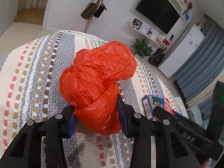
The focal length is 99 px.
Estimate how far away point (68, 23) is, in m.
1.420
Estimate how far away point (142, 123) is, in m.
0.065
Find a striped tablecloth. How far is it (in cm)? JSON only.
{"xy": [23, 89], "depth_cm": 10.8}
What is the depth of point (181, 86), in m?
2.068
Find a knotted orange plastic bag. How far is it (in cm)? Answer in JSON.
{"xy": [99, 82], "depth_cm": 10.7}
